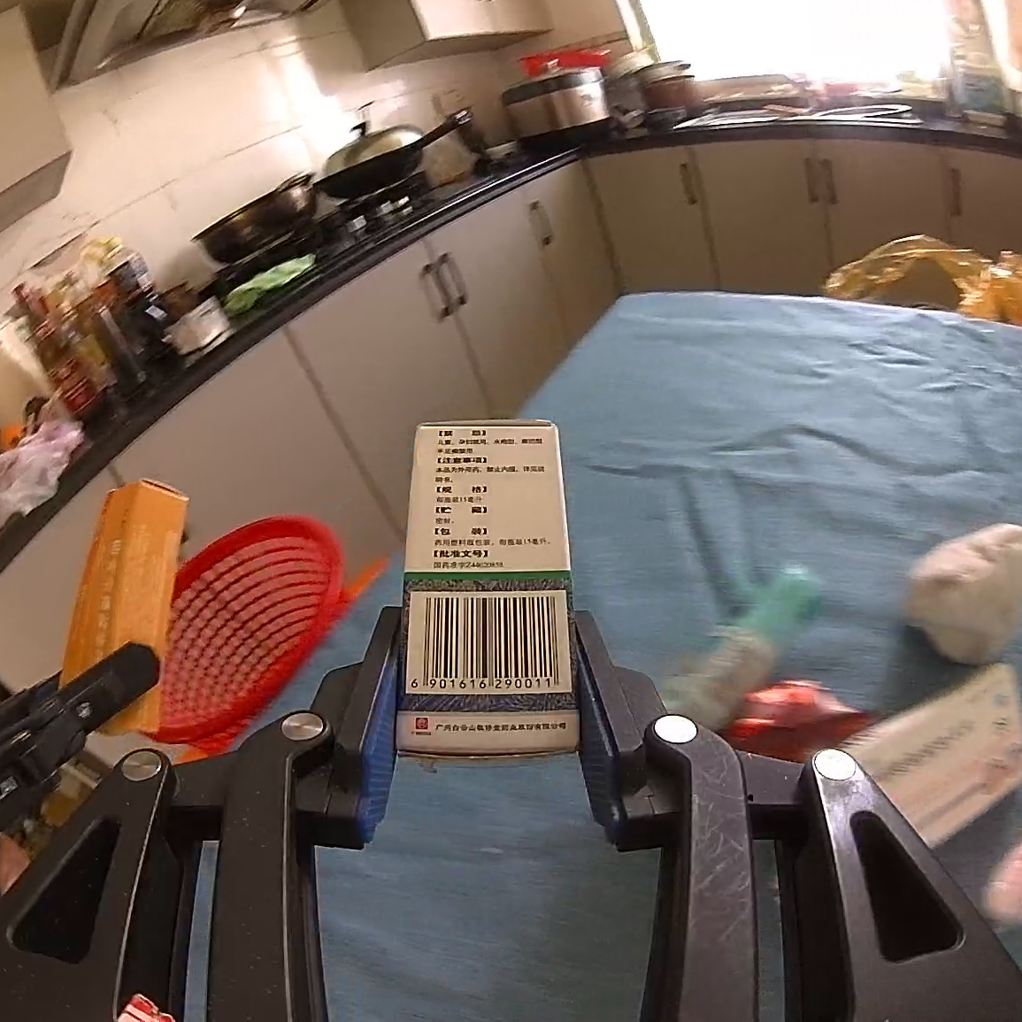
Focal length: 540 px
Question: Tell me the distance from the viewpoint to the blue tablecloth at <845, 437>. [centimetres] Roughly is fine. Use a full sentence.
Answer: From the lens, the blue tablecloth at <845, 437> is about 29 cm away.

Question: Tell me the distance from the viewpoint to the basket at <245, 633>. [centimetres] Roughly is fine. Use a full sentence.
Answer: From the lens, the basket at <245, 633> is about 45 cm away.

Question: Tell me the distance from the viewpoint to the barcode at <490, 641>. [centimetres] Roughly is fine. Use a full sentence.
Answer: From the lens, the barcode at <490, 641> is about 10 cm away.

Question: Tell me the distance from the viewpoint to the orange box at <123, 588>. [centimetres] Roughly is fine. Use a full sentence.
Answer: From the lens, the orange box at <123, 588> is about 17 cm away.

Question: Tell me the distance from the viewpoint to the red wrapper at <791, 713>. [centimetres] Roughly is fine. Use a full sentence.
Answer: From the lens, the red wrapper at <791, 713> is about 14 cm away.

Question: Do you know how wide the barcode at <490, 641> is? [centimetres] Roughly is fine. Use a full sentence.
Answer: The width across the barcode at <490, 641> works out to 2 cm.

